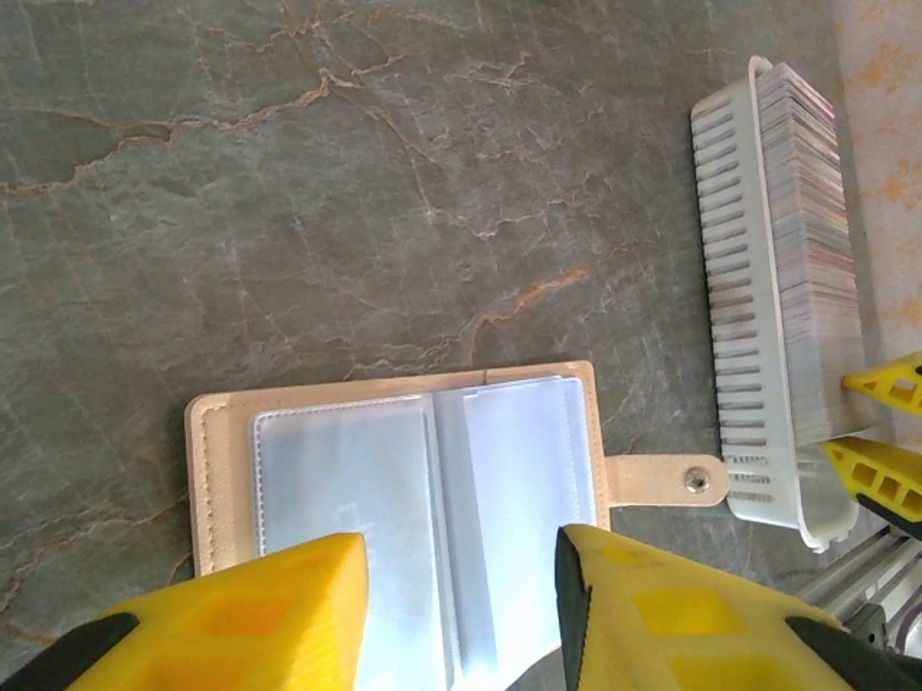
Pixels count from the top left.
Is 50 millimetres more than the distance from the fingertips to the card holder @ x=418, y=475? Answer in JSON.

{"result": false}

